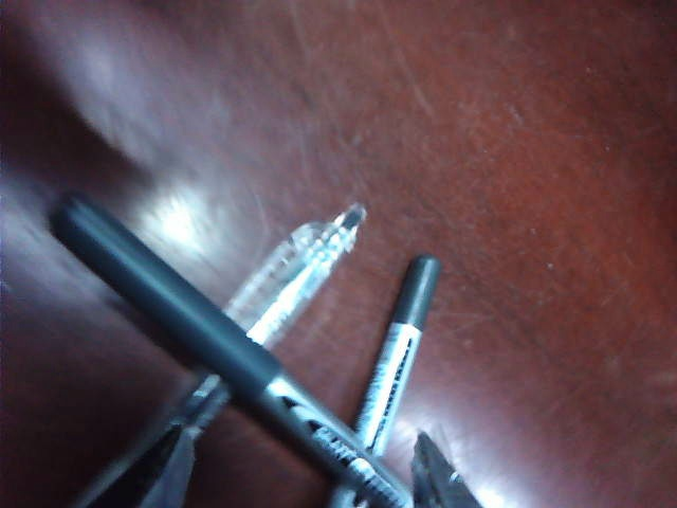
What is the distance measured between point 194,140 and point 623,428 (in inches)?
7.01

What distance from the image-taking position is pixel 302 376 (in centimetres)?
13.5

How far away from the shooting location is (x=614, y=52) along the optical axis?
0.20 metres

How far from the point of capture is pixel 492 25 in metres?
0.18

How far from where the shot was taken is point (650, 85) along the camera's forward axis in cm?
21.0

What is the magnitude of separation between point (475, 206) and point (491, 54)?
0.195 ft

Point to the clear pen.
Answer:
(291,278)

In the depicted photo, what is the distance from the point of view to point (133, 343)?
0.396 ft

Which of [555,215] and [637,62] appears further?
[637,62]

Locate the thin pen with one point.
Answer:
(396, 359)

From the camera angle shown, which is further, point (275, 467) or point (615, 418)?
point (615, 418)

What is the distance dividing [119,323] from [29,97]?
61mm

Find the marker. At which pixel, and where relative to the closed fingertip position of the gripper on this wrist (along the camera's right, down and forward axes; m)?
[201, 338], offset (-0.021, -0.019, 0.005)

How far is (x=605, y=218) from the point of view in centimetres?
18.8

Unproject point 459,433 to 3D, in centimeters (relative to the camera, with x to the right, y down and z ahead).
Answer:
(3.6, 5.6, 15.1)

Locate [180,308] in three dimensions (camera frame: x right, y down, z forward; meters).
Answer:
(-0.034, 0.012, 0.100)

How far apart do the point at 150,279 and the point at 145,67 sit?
67 millimetres

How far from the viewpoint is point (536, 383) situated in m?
0.17

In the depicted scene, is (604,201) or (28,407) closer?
(28,407)

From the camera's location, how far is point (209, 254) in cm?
13.0
